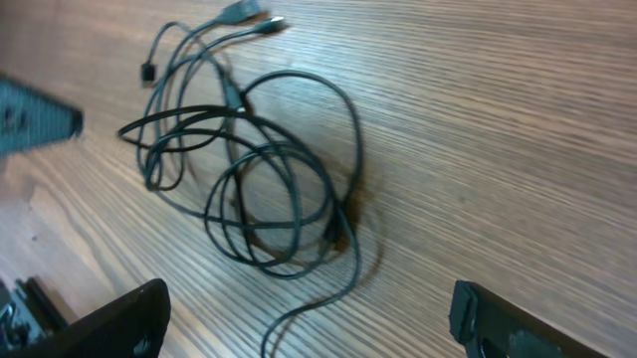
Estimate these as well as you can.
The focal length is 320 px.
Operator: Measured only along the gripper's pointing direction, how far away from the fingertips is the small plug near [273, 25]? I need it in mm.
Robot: around 217 mm
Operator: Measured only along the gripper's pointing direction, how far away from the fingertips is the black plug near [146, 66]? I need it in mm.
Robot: around 283 mm
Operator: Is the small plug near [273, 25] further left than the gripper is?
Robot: yes
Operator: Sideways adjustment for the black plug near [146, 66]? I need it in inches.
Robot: 7.1 in to the left
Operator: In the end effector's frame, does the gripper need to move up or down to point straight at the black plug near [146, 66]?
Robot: up
